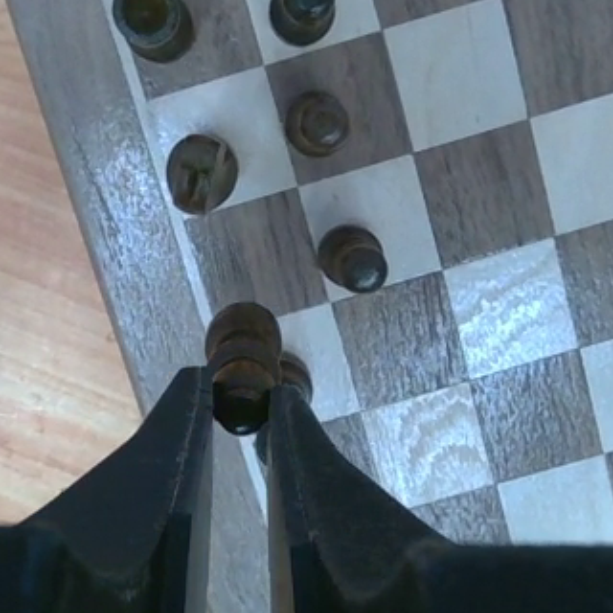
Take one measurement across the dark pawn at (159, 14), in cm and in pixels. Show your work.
True size ≈ 1.4 cm
Edges: (124, 38), (181, 0)
Size in pixels = √((181 − 124)² + (38 − 0)²) = 69 px
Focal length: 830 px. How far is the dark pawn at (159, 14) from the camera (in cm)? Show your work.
Distance from the camera = focal length × true size / size in pixels = 830 × 1.4 / 69 = 16.8 cm
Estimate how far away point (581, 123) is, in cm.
20.5
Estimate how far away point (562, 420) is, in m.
0.220
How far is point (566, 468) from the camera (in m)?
0.222
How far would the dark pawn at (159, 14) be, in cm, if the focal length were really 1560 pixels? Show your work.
Distance from the camera = focal length × true size / size in pixels = 1560 × 1.4 / 69 = 31.7 cm
